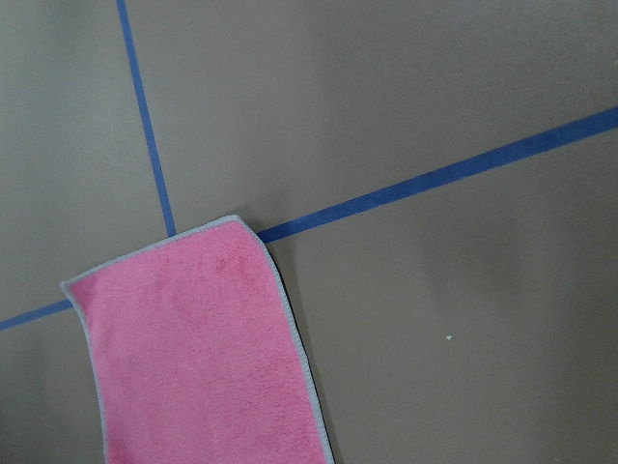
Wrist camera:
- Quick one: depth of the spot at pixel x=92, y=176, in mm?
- approximately 435 millimeters
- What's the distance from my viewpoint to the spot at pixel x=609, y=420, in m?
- approximately 0.226 meters
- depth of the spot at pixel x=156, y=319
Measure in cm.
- approximately 38.9 centimeters
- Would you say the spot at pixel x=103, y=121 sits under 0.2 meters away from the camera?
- nope
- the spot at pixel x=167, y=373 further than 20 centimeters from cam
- yep
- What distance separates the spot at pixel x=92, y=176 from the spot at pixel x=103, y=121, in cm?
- approximately 5.5 centimeters
